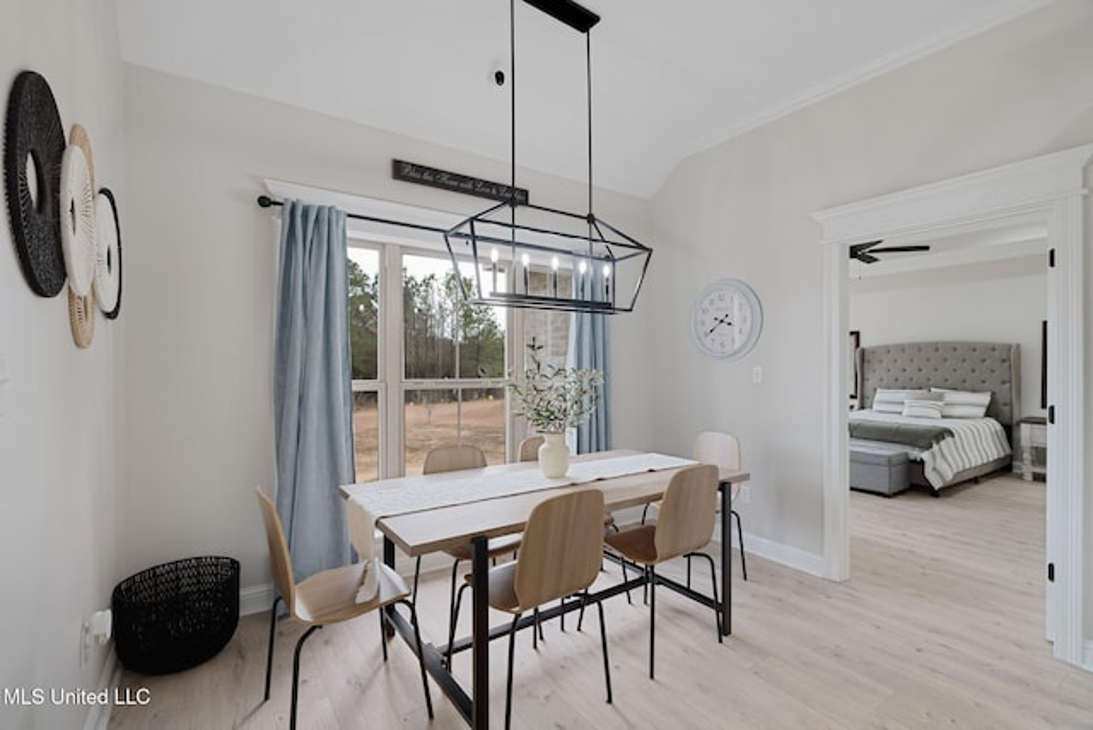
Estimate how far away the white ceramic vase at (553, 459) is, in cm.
248.8
